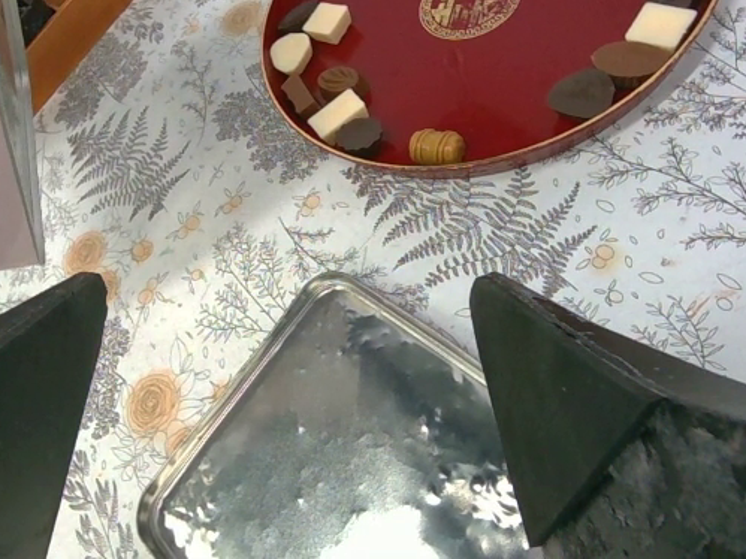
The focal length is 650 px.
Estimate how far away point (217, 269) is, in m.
0.433
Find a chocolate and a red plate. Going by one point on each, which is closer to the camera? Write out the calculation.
Chocolate: at (582, 94), depth: about 35.1 cm
Red plate: at (464, 72), depth: about 41.6 cm
Comparison: 35.1 < 41.6
Closer: chocolate
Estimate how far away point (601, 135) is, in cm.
35.8
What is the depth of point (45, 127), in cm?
60.4
